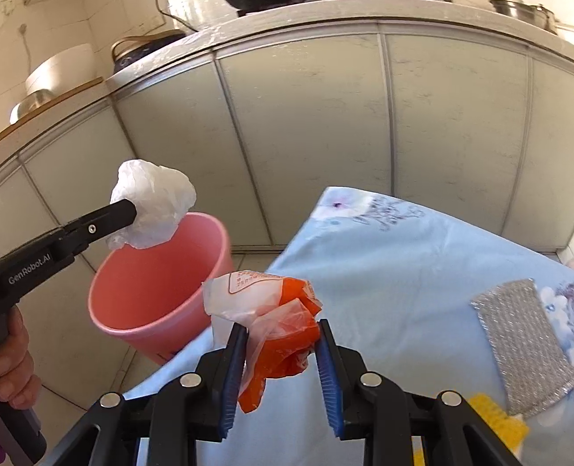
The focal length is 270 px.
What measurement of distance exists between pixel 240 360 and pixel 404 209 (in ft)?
0.906

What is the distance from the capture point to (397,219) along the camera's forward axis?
0.300 m

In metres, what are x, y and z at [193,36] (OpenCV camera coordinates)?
(-0.220, -0.490, 0.512)

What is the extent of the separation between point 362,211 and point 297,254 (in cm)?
9.9

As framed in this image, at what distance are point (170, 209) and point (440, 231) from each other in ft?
0.892

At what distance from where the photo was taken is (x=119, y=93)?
0.642m

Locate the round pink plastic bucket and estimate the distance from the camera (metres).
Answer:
(159, 285), 0.447 metres

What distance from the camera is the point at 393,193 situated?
2.363 ft

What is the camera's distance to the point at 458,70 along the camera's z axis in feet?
1.490

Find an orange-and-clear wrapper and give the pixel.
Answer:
(275, 321)

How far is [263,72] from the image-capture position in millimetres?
573

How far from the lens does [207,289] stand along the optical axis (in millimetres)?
142

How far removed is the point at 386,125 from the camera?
602 millimetres

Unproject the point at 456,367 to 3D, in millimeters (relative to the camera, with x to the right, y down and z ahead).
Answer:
(139, 105, 170)

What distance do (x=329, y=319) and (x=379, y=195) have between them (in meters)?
0.180

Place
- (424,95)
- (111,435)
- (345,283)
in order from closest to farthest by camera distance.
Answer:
(111,435) < (345,283) < (424,95)

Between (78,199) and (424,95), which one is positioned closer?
(424,95)

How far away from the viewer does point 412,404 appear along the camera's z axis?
0.065 m

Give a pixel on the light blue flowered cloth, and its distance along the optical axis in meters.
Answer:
(390, 277), 0.253 meters
